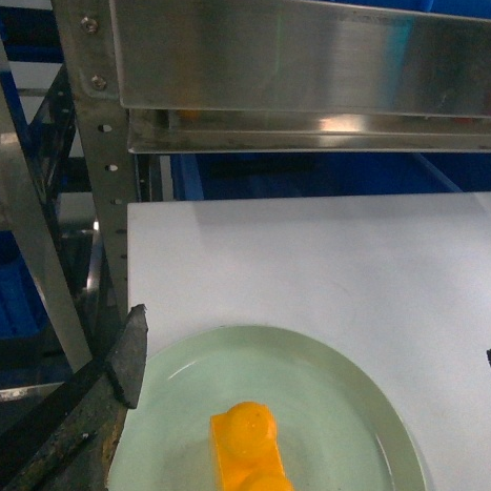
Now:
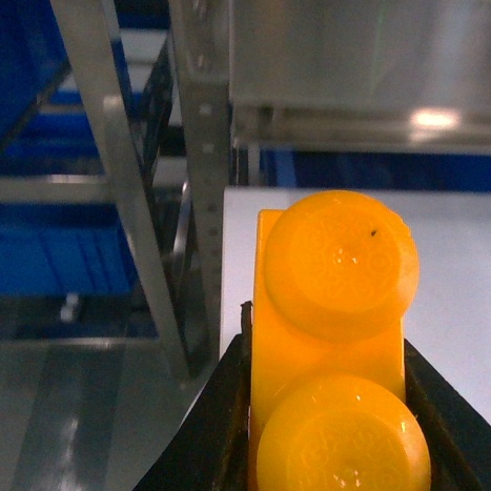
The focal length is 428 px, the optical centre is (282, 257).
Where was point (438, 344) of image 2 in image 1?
[347, 331]
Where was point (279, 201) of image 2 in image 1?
[186, 214]
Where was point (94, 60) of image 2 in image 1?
out of view
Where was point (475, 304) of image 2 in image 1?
[378, 292]
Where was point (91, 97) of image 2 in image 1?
out of view
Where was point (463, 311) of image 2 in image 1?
[367, 300]
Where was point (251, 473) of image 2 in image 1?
moved
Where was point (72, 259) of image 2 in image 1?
out of view
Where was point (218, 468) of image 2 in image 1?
on the gripper
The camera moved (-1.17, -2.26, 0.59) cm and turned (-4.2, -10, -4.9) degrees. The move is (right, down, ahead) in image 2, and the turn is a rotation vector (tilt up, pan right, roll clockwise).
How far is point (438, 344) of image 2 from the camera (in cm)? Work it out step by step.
Same point in image 1: (347, 331)
Lens distortion: small
Without the rotation = (347, 331) rotated by (4.2, 10, 4.9) degrees = (420, 310)
Disparity in y = 310 − 344 = -34 px
Pixels from centre = 310 − 257 = 53 px
Depth = (focal length × move down − pixels from centre × move ahead) ÷ disparity = (428 × (-2.26) − 53 × 0.59) ÷ (-34) = (-967.28 − 31.27) ÷ (-34) = -998.55 ÷ (-34) = 29.4 cm
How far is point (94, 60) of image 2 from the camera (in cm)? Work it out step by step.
Same point in image 1: out of view, so can't triangulate
Depth by eye ≈ 34.9 cm
